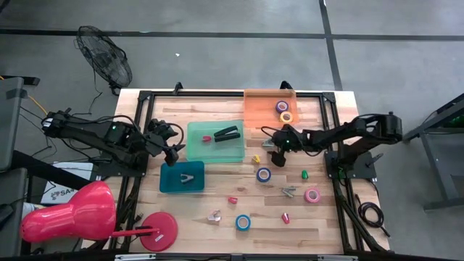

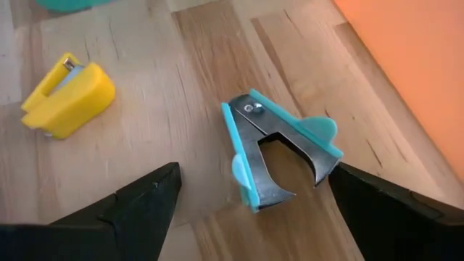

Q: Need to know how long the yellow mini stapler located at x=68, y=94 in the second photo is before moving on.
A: 3.6 centimeters
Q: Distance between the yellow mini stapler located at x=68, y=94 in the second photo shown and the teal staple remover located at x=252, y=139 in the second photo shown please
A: 8.1 centimeters
